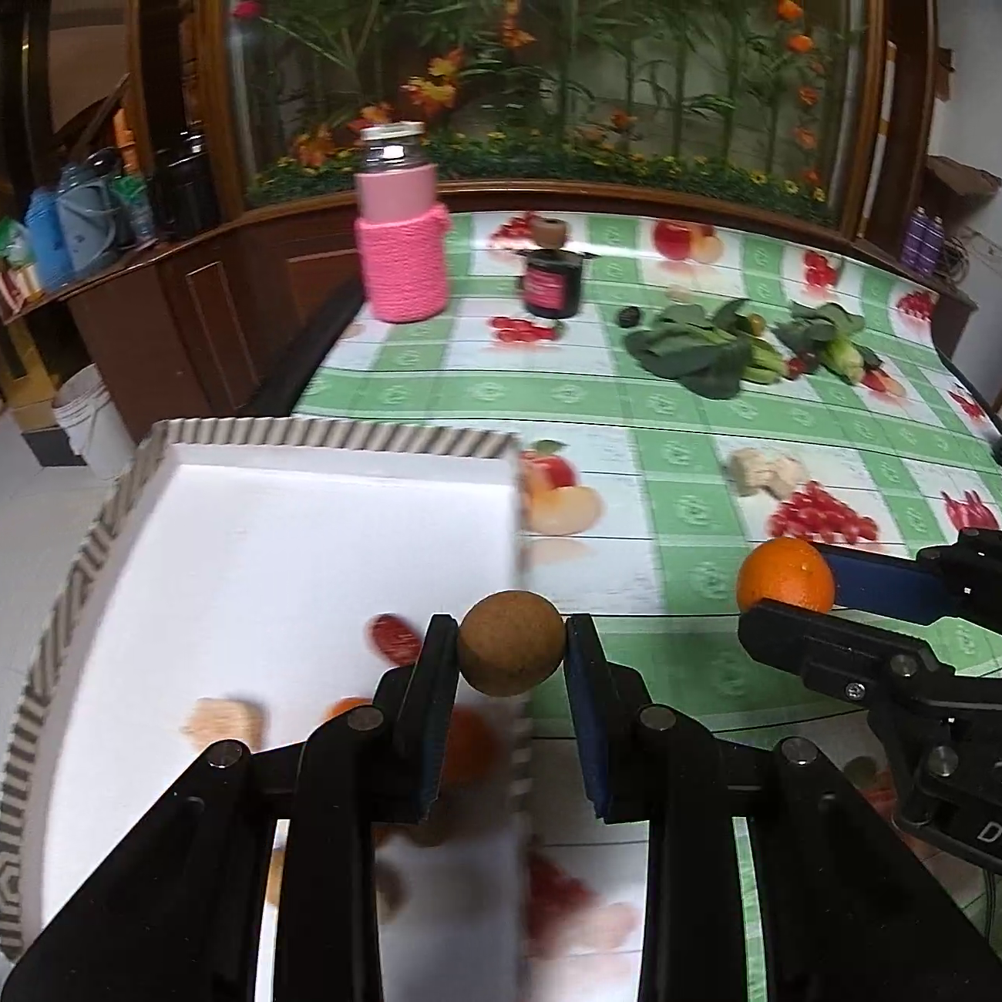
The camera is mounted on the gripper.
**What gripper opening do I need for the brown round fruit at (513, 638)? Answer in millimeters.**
26

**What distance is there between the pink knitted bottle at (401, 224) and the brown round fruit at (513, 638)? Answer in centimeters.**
36.1

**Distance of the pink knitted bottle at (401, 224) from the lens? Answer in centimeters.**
33.8

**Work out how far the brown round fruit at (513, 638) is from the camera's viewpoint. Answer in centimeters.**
10.8

